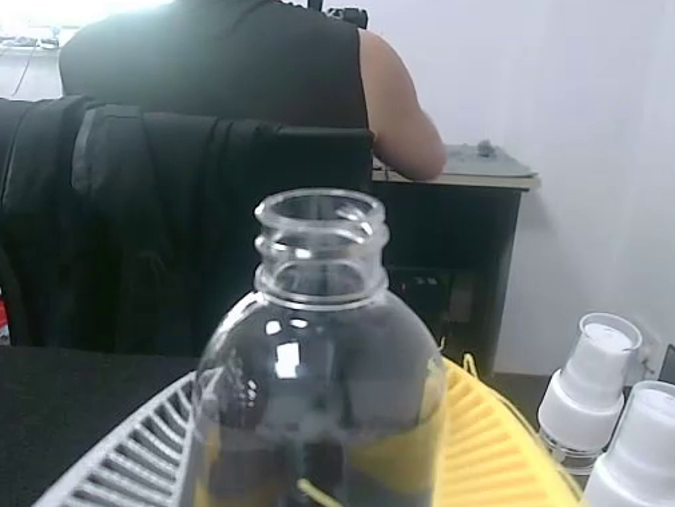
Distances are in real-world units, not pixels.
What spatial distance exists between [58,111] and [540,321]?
154.9cm

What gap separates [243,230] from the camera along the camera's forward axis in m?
0.627

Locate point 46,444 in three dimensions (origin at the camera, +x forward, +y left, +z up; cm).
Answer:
(34.4, 16.8, -11.0)

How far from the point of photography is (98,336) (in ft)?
2.286

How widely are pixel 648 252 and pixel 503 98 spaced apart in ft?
1.898

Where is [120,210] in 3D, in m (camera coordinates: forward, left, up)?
(0.613, 0.221, 0.044)

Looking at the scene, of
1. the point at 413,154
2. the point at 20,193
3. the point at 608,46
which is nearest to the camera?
the point at 20,193

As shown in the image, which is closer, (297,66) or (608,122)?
(297,66)

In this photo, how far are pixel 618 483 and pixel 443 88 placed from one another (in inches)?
69.53

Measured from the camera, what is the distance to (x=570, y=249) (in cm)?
178.3

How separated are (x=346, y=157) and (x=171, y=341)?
10.91 inches

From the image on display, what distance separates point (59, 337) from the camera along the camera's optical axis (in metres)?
0.702

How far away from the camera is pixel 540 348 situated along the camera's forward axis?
1.865m

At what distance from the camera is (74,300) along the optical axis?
2.215ft

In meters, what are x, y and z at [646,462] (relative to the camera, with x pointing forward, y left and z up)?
(0.145, -0.072, -0.049)

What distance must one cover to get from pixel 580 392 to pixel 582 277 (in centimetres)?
173.0

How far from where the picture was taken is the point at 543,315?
72.49 inches

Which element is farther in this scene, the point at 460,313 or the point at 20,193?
the point at 460,313

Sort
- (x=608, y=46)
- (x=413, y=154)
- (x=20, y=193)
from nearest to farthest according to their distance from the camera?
1. (x=20, y=193)
2. (x=413, y=154)
3. (x=608, y=46)

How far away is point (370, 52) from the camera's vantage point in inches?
30.89

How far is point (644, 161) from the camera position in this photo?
64.44 inches

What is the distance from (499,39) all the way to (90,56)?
129.5 centimetres

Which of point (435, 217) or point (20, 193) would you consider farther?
point (435, 217)
